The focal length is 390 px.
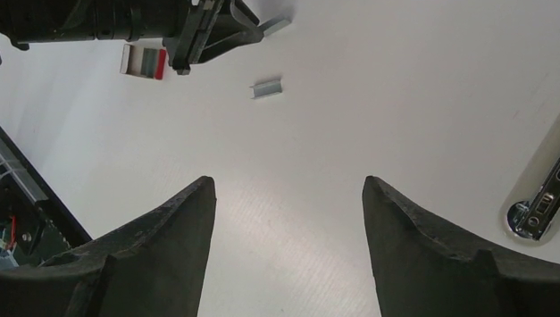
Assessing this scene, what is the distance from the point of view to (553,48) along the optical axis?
266 millimetres

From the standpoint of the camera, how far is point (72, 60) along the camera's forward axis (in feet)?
1.850

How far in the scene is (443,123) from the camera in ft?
1.007

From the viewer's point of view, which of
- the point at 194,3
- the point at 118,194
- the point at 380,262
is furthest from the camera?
the point at 118,194

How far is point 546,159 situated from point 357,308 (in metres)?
0.200

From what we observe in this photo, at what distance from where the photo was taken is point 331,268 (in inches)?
14.31

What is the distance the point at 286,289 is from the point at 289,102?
18.7cm

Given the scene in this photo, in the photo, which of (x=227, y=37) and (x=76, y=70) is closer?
(x=227, y=37)

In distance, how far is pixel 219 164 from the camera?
428mm

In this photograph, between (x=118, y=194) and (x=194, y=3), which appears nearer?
(x=194, y=3)

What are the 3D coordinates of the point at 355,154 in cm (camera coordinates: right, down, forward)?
(6.9, -0.4, 34.6)

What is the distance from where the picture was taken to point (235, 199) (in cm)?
41.8

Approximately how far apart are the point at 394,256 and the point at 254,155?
0.305 m

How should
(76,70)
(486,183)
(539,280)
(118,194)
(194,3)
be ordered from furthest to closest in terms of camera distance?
(76,70) → (118,194) → (486,183) → (194,3) → (539,280)

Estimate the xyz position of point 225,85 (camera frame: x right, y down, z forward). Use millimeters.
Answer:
(-59, -80, 419)

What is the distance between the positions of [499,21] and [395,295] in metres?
0.265

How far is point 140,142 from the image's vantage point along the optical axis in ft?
1.615

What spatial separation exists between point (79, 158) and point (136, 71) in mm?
169

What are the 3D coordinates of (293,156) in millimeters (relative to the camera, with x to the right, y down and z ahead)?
(13, -2, 379)

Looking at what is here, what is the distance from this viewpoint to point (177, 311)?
101mm

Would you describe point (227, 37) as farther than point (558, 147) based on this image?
Yes

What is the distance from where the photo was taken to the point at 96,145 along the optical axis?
54.0 cm

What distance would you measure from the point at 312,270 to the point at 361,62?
7.91 inches
